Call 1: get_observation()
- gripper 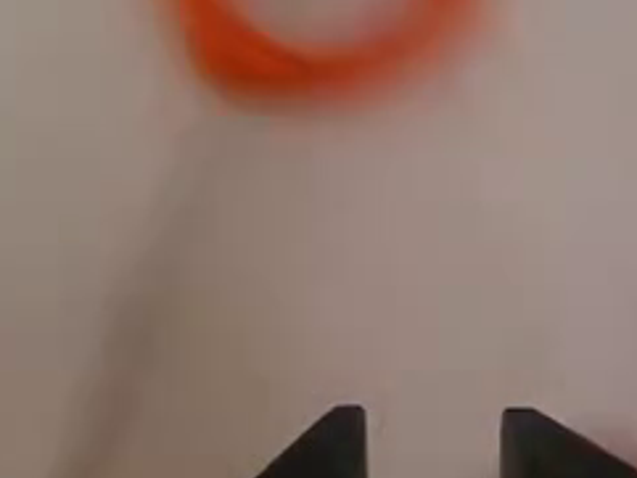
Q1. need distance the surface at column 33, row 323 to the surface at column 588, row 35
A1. About 4.5 inches.

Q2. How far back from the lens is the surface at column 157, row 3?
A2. The surface at column 157, row 3 sits about 5.9 inches away.

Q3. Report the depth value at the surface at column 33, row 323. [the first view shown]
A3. Its depth is about 5.5 inches.

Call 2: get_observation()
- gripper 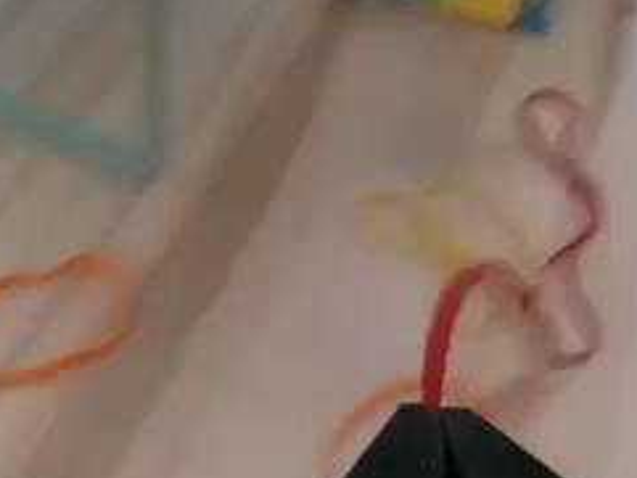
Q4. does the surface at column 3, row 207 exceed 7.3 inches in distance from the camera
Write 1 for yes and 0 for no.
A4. 1

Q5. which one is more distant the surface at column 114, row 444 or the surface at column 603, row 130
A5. The surface at column 603, row 130 sits farther back.

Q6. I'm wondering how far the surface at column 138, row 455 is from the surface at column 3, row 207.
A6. It comes to 4.5 inches.

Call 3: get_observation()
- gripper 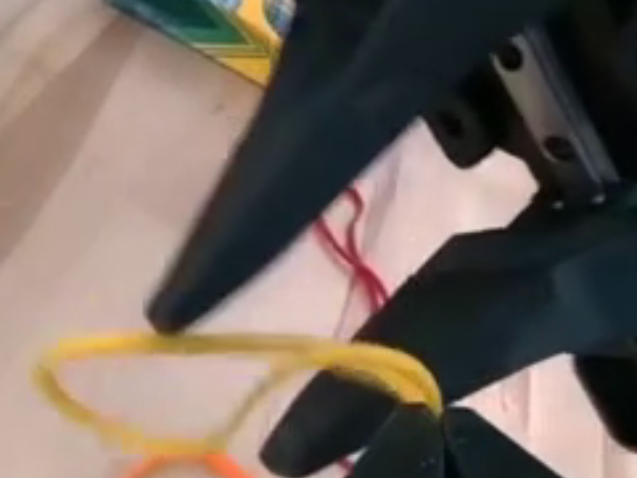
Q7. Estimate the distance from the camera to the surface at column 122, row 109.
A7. Somewhere near 13.7 inches.

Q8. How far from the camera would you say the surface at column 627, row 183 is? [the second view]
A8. It's roughly 15.2 inches from the lens.

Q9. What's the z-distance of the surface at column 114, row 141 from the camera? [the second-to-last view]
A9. 14.0 inches, roughly.

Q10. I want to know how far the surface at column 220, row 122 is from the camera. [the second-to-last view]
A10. The depth is 14.7 inches.

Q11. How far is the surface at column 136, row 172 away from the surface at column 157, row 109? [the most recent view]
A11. They're about 1.7 inches apart.

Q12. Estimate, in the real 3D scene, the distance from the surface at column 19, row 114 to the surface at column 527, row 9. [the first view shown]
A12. My estimate is 3.7 inches.

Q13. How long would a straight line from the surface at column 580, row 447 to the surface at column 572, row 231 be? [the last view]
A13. They're about 9.4 inches apart.

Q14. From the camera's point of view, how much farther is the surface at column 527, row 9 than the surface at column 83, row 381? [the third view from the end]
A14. 1.0 inches more distance.

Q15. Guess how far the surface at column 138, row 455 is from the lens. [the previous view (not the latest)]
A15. Roughly 11.0 inches.

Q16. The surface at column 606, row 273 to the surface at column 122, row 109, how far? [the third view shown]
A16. I get 9.9 inches.

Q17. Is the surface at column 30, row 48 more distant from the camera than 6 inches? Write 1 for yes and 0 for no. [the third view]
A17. 1

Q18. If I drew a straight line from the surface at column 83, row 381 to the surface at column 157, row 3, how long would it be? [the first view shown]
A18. 2.6 inches

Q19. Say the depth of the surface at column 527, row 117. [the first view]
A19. Roughly 6.4 inches from the viewpoint.

